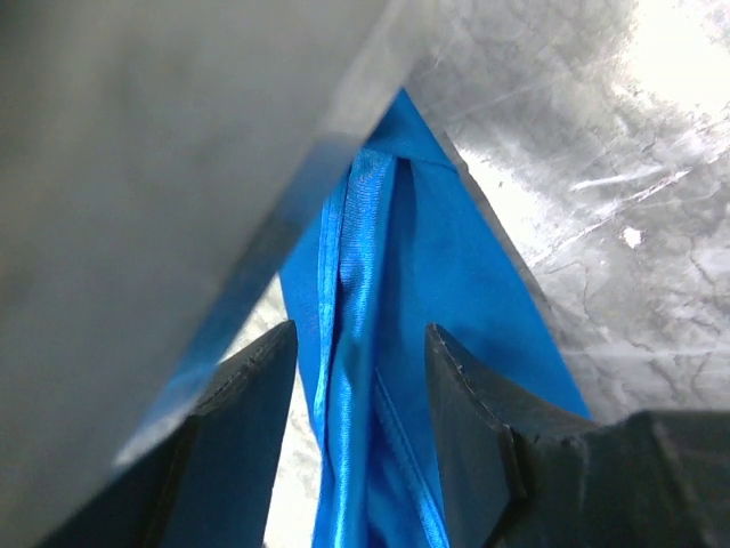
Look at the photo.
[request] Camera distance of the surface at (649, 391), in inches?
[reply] About 5.4 in.
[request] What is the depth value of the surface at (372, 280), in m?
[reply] About 0.162 m.
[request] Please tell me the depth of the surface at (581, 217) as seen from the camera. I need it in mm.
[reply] About 140 mm.
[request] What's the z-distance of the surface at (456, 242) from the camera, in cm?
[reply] About 16.1 cm.
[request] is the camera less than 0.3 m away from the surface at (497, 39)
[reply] Yes.
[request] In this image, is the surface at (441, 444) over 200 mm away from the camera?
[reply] No.
